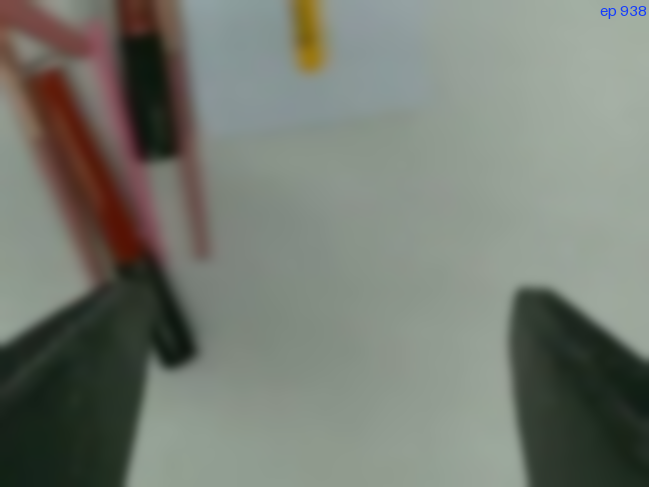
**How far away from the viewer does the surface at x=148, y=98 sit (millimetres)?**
293 millimetres

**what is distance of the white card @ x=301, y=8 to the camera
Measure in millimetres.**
295 millimetres

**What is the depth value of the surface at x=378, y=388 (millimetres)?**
344 millimetres

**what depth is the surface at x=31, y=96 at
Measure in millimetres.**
289 millimetres

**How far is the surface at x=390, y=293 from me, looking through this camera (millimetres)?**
336 millimetres

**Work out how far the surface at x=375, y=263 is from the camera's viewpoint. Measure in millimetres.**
332 millimetres

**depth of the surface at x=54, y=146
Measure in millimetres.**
294 millimetres

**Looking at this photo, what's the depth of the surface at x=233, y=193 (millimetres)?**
314 millimetres

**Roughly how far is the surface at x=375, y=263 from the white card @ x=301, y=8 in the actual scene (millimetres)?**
90 millimetres

